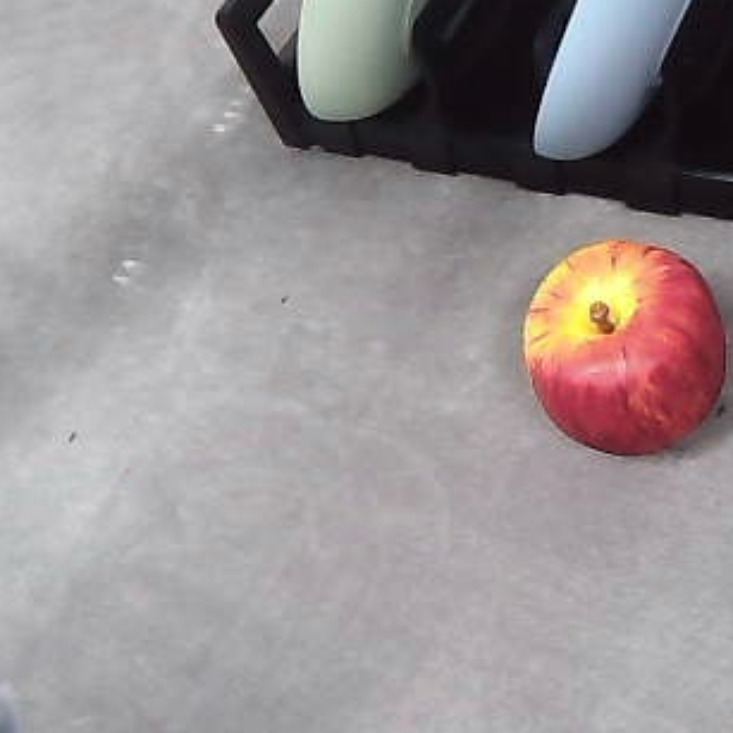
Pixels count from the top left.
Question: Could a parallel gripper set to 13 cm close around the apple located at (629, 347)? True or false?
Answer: True

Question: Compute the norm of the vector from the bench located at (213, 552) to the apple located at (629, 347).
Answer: 19.6 cm

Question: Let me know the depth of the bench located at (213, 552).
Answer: 45.5 cm

